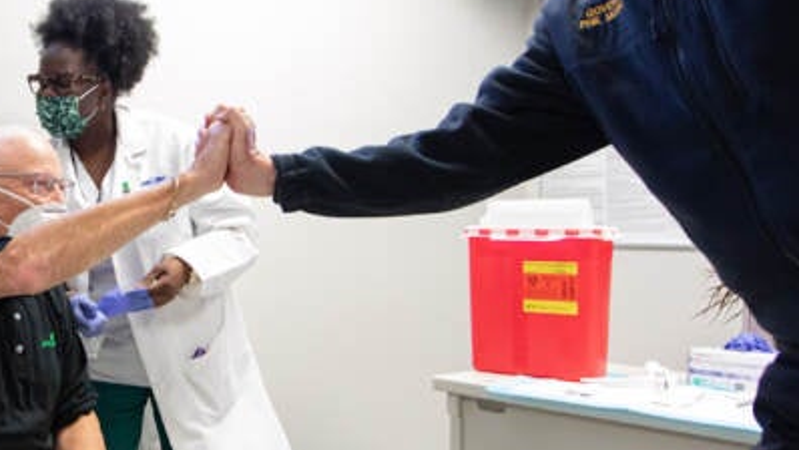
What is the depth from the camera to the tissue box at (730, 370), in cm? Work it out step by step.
Edge pixels: (688, 352), (773, 360)
Actual size across the line of sight ≈ 17.6 cm
Size in pixels = √((773 - 688)² + (360 - 352)²) = 85 px
Focal length ≈ 1000 px
Distance from the camera = focal length × actual size / size in pixels = 1000 × 17.6 / 85 = 207.1 cm
